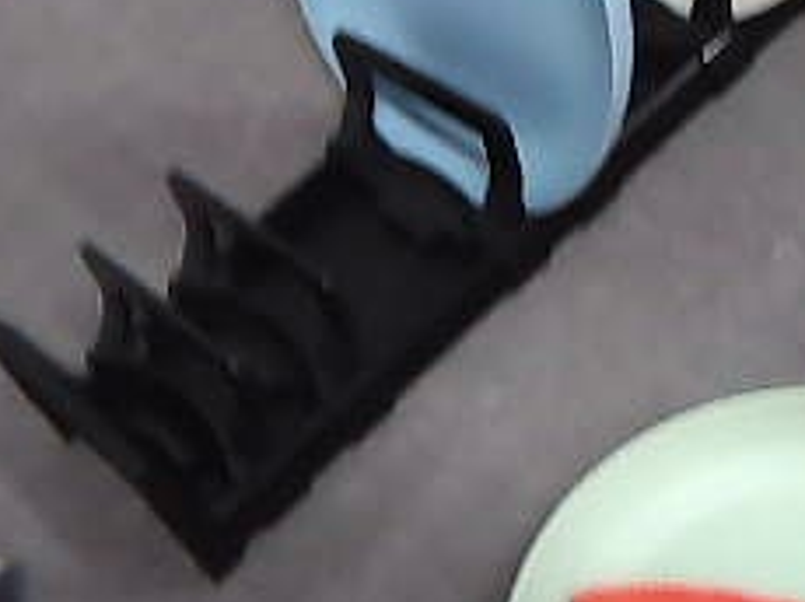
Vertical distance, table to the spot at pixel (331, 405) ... 23 mm.
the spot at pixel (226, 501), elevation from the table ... 23 mm.
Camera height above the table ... 507 mm.
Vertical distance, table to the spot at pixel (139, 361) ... 30 mm.
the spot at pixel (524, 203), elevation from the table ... 36 mm.
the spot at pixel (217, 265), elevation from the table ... 29 mm.
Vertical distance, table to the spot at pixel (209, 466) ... 23 mm.
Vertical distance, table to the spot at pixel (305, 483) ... 0 mm.
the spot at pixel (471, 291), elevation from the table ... 17 mm.
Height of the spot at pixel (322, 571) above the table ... 0 mm.
